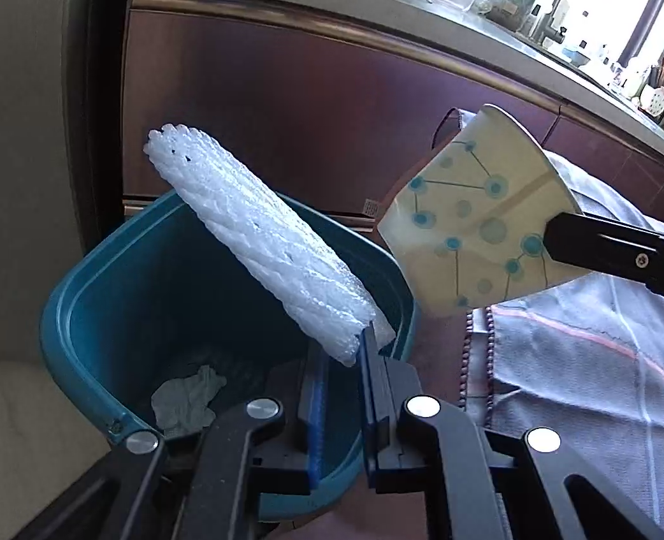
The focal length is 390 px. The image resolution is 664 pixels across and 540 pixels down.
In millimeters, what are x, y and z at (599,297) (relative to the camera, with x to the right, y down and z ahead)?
(194, 25, 237)

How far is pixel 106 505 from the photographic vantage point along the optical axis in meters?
0.055

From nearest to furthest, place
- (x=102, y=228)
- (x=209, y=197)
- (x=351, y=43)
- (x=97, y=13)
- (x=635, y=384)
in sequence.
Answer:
(x=209, y=197), (x=635, y=384), (x=97, y=13), (x=351, y=43), (x=102, y=228)

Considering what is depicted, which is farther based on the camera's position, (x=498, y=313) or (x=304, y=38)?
(x=304, y=38)

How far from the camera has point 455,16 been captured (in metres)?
0.495

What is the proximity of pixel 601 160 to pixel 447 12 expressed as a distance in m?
0.510

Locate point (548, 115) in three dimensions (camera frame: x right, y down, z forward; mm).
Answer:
(393, -270, 586)

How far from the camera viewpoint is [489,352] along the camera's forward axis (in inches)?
6.94

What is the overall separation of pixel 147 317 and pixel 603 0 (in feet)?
6.115

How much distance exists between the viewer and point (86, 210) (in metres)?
0.483

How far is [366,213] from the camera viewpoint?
26.54 inches

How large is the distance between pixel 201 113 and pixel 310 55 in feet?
0.530

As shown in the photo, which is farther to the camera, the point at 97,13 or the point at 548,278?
the point at 97,13

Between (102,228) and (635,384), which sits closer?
(635,384)

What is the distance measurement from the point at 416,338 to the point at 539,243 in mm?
116

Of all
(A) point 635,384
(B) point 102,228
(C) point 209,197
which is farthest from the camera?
(B) point 102,228

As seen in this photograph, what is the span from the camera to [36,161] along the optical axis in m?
0.351

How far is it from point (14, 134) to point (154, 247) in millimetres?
284

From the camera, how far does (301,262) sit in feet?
0.401

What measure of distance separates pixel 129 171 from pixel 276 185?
8.97 inches

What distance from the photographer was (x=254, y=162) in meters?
0.545

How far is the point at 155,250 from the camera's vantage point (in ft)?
0.818

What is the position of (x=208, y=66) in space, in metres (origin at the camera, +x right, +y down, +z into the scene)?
(-0.154, -0.245, 0.415)
